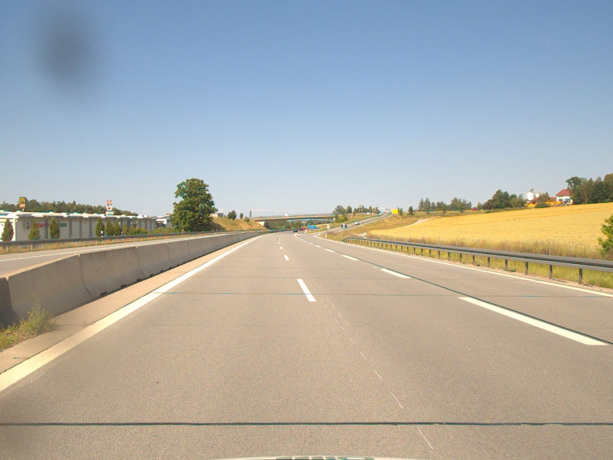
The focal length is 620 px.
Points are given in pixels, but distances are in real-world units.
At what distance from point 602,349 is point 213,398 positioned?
5525mm

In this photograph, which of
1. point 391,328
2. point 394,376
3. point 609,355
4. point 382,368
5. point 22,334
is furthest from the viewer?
point 391,328

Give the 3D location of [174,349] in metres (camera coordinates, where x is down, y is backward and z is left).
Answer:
(1.45, -7.84, 1.67)

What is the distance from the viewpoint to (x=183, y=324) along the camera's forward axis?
9926 millimetres

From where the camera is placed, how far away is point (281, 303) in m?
12.7

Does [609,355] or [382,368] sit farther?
[609,355]

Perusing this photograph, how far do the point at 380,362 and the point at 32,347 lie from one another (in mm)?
4481

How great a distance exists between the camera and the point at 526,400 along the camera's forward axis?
5686 millimetres

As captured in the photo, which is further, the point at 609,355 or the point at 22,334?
the point at 22,334

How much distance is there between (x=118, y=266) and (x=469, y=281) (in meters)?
10.4

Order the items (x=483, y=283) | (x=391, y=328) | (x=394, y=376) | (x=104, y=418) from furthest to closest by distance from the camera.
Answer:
(x=483, y=283), (x=391, y=328), (x=394, y=376), (x=104, y=418)

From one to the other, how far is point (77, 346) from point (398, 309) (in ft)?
20.8

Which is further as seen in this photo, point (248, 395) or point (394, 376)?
point (394, 376)

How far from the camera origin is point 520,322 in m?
10.6

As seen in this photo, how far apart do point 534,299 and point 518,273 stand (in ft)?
31.2

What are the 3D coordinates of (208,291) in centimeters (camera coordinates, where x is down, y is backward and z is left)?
(143, -1495, 237)

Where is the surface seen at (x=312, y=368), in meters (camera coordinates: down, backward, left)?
(1.47, -6.90, -0.07)

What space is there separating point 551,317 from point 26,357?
342 inches

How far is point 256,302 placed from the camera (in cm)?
1297

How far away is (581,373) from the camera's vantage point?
6842 millimetres

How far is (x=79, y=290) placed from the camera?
13.1m

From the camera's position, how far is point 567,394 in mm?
5925

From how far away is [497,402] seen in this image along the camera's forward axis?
5.62 meters
